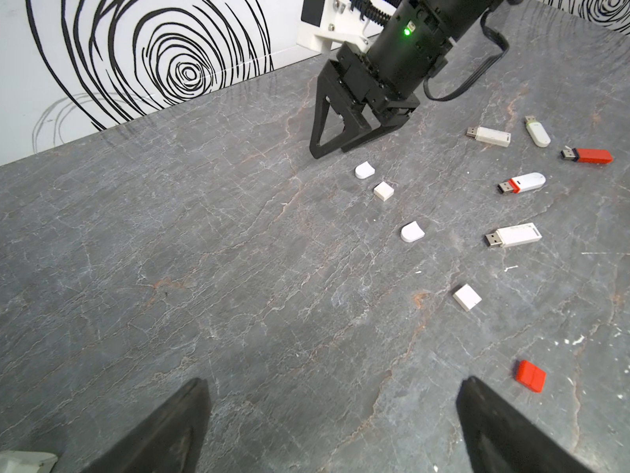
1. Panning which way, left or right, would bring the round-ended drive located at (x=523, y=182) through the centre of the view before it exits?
right
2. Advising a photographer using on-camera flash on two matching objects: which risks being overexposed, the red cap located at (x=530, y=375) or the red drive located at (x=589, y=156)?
the red cap
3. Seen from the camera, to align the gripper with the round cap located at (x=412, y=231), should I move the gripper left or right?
right
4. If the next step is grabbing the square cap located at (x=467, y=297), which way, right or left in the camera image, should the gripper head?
right
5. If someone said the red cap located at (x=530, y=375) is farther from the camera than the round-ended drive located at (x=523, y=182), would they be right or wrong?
wrong
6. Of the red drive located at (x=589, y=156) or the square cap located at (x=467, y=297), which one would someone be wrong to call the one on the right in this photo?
the square cap
